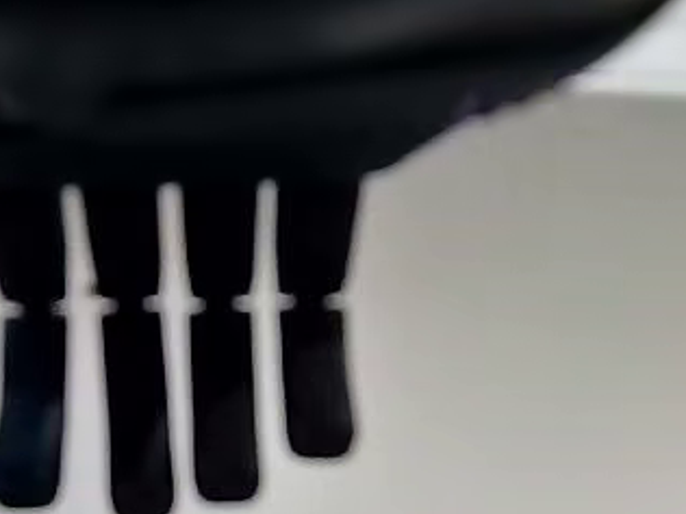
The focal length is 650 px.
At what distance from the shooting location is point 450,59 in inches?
2.23

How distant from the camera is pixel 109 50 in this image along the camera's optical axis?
50 millimetres

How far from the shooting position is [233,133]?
6.4 cm

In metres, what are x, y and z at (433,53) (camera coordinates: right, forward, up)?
(0.006, 0.056, 0.016)

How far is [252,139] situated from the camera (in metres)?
0.066

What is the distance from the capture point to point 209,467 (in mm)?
116

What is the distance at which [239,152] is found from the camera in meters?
0.073

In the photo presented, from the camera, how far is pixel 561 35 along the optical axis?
2.20 inches

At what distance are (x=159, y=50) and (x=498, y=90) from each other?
0.029 meters

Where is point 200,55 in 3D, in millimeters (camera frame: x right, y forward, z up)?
(-11, 51, 15)

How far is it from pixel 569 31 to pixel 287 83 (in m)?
0.021

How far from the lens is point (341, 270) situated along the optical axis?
121 millimetres

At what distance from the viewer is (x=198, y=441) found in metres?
0.115

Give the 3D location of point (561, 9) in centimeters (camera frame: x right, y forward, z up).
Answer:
(1.5, 5.5, 1.8)
